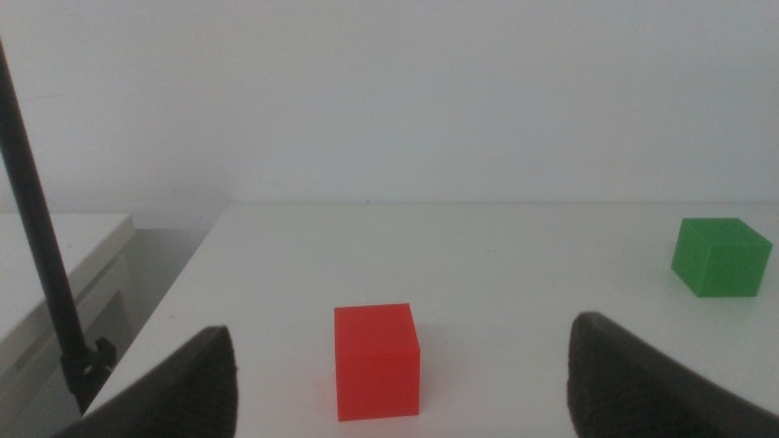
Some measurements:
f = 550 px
Measured at the fingertips, my distance to the green cube at pixel column 721, row 257 is 44.1 cm.
The forward offset of the thin black pole at pixel column 37, row 219 from the gripper's fingertips along the gripper's axis is 31.0 cm.
Counting only the direction the gripper points, the red cube at pixel column 379, row 360 is ahead of the jaw tips by 18.3 cm.
To reach the thin black pole at pixel column 37, row 219, the hand has to go left.
